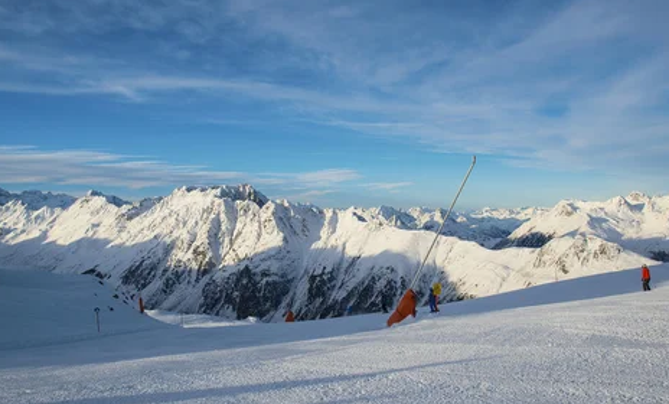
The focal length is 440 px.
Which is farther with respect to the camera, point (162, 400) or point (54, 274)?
point (54, 274)

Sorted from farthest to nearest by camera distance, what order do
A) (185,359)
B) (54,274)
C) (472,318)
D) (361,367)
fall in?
1. (54,274)
2. (472,318)
3. (185,359)
4. (361,367)

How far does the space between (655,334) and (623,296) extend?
1076 centimetres

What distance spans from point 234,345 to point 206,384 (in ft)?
30.3

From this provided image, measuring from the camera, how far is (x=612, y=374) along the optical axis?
6.59 meters

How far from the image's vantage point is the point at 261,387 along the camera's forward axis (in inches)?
274

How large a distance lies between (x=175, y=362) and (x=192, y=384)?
3.28m

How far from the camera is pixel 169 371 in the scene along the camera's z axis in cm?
880

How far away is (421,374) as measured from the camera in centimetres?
731

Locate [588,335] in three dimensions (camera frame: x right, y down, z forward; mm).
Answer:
(5491, 2880, 9594)

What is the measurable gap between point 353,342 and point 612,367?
702 cm

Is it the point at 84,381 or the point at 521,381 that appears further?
the point at 84,381

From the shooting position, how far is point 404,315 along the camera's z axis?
1727 cm

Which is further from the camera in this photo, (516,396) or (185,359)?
(185,359)

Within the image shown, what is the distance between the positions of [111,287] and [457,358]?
43921 mm

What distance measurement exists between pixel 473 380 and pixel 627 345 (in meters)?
3.84

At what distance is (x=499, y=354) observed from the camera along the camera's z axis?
8508 millimetres

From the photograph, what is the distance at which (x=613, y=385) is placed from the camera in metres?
6.05

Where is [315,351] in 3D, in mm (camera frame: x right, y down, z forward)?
(-486, 3726, 11104)

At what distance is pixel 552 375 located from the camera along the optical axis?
665 centimetres

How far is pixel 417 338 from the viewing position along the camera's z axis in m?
11.6

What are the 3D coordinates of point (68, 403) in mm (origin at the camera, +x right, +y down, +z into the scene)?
(-3922, 2966, 6575)

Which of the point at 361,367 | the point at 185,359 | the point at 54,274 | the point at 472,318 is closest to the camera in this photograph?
the point at 361,367
